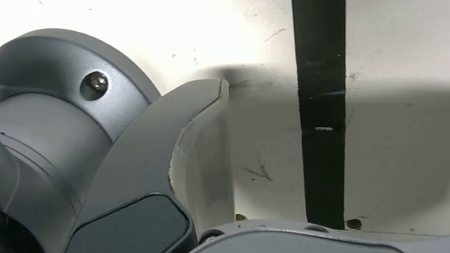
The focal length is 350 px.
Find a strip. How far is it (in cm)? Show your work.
Position in the image: (320, 79)
Edge pixels: (297, 80), (345, 80)
Size in pixels = 345 - 297 = 48 px
True size ≈ 2.0 cm
Distance from the camera = focal length × true size / size in pixels = 350 × 2.0 / 48 = 14.6 cm
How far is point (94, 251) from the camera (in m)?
0.065
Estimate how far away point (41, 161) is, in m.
0.131
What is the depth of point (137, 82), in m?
0.158
